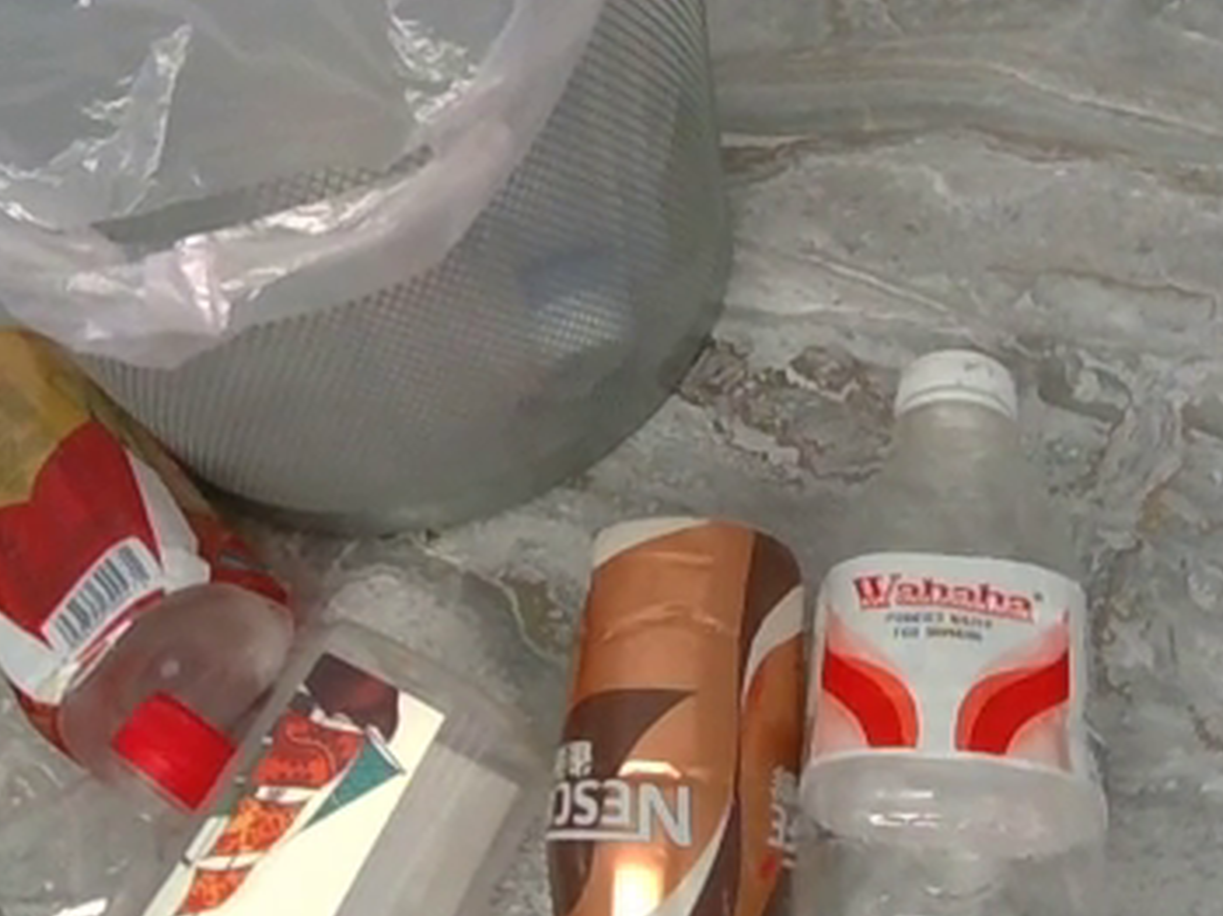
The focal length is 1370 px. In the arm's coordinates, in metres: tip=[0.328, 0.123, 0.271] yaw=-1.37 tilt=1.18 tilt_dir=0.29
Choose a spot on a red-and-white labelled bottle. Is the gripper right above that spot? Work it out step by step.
Red-and-white labelled bottle: pixel (948, 697)
Where the gripper would land: below the image
Offset right in the image: about 0.030 m
Offset up in the image: about 0.096 m
Image right, in the arm's axes = (cos(yaw), sin(yaw)) = (cos(-1.37), sin(-1.37)) = (0.199, -0.980)
Image up, in the arm's axes = (-sin(yaw), cos(yaw)) = (0.980, 0.199)
Move = offset right * image right + offset up * image up = 0.030 * (0.199, -0.980) + 0.096 * (0.980, 0.199) = (0.100, -0.010) m
Goal = tip + move = (0.328, 0.123) + (0.100, -0.010) = (0.428, 0.113) m
Distance to move = sqrt(0.100^2 + (-0.010)^2) = 0.100 m
Lined up (within 0.02 m)? 0.100 >= 0.02, so no
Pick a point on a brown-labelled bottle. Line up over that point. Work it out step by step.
Brown-labelled bottle: pixel (672, 819)
Where the gripper would land: below the image
Offset right in the image: about -0.031 m
Offset up in the image: about 0.078 m
Image right, in the arm's axes = (cos(yaw), sin(yaw)) = (cos(-1.37), sin(-1.37)) = (0.199, -0.980)
Image up, in the arm's axes = (-sin(yaw), cos(yaw)) = (0.980, 0.199)
Move = offset right * image right + offset up * image up = -0.031 * (0.199, -0.980) + 0.078 * (0.980, 0.199) = (0.070, 0.046) m
Goal = tip + move = (0.328, 0.123) + (0.070, 0.046) = (0.398, 0.169) m
Distance to move = sqrt(0.070^2 + 0.046^2) = 0.084 m
Lined up already (within 0.02 m)? 0.084 >= 0.02, so no
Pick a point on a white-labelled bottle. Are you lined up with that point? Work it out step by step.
White-labelled bottle: pixel (277, 907)
Where the gripper would land: below the image
Offset right in the image: about -0.115 m
Offset up in the image: about 0.062 m
Image right, in the arm's axes = (cos(yaw), sin(yaw)) = (cos(-1.37), sin(-1.37)) = (0.199, -0.980)
Image up, in the arm's axes = (-sin(yaw), cos(yaw)) = (0.980, 0.199)
Move = offset right * image right + offset up * image up = -0.115 * (0.199, -0.980) + 0.062 * (0.980, 0.199) = (0.038, 0.125) m
Goal = tip + move = (0.328, 0.123) + (0.038, 0.125) = (0.366, 0.248) m
Distance to move = sqrt(0.038^2 + 0.125^2) = 0.131 m
Lined up (within 0.02 m)? 0.131 >= 0.02, so no
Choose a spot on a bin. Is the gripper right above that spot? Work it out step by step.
Bin: pixel (435, 242)
Where the gripper would land: below the image
Offset right in the image: about -0.057 m
Offset up in the image: about 0.157 m
Image right, in the arm's axes = (cos(yaw), sin(yaw)) = (cos(-1.37), sin(-1.37)) = (0.199, -0.980)
Image up, in the arm's axes = (-sin(yaw), cos(yaw)) = (0.980, 0.199)
Move = offset right * image right + offset up * image up = -0.057 * (0.199, -0.980) + 0.157 * (0.980, 0.199) = (0.143, 0.087) m
Goal = tip + move = (0.328, 0.123) + (0.143, 0.087) = (0.471, 0.210) m
Distance to move = sqrt(0.143^2 + 0.087^2) = 0.167 m
Lined up (within 0.02 m)? 0.167 >= 0.02, so no
